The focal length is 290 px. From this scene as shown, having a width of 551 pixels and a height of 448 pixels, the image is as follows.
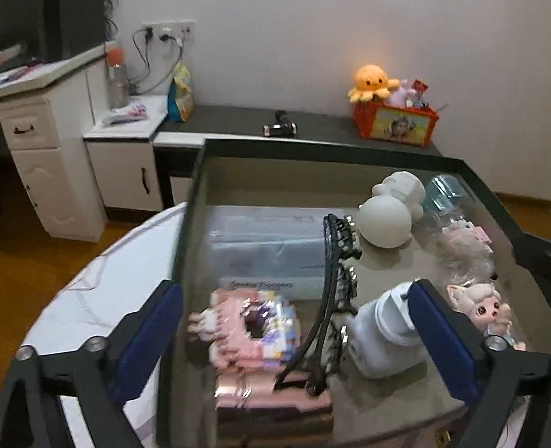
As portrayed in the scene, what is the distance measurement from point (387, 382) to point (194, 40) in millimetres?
1286

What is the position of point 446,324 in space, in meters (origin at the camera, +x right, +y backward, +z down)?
(0.053, -0.077, 0.033)

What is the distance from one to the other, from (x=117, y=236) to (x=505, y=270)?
1.303 m

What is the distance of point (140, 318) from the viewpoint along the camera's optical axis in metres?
0.083

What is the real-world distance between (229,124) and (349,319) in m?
1.044

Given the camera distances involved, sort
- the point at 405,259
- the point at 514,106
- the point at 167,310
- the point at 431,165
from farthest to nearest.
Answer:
the point at 514,106
the point at 431,165
the point at 405,259
the point at 167,310

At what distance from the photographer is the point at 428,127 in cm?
105.2

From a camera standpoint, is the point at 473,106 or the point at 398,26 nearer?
the point at 398,26

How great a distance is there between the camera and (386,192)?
0.233 meters

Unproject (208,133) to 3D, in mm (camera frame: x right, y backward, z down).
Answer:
(-253, -1018, -329)

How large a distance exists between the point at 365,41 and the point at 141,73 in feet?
3.288

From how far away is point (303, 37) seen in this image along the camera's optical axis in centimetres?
101.3

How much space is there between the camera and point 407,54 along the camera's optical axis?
1032 millimetres

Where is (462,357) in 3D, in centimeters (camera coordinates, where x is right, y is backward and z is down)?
(5.2, -6.3, 3.9)

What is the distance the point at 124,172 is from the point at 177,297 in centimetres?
108.9

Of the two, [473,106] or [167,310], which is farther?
[473,106]

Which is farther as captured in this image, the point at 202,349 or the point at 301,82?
the point at 301,82

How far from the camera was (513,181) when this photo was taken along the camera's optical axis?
1487 millimetres

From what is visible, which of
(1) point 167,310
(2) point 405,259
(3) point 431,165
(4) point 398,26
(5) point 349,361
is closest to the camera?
(1) point 167,310

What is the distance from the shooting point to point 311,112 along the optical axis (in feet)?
4.094

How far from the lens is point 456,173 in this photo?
0.907ft

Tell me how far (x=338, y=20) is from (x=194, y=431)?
1286 mm

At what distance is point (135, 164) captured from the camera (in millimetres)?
987
